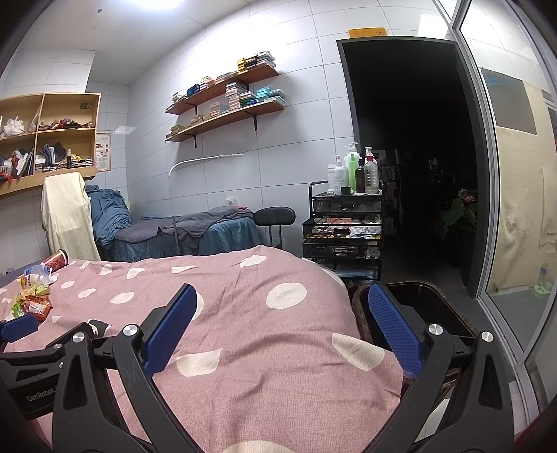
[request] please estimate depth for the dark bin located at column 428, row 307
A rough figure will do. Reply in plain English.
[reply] Depth: 392 millimetres.
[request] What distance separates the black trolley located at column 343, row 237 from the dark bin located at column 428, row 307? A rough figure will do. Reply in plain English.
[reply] Around 461 millimetres.
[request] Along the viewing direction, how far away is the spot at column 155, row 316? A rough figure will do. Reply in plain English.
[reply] Somewhere near 79 millimetres.
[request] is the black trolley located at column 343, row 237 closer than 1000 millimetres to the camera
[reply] yep
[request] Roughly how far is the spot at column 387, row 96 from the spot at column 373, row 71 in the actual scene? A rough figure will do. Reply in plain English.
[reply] Just about 275 millimetres.
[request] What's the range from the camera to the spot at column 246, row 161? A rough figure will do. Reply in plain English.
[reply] It's about 1661 millimetres away.
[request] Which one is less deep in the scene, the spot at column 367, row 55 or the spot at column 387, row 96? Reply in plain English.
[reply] That's the spot at column 367, row 55.
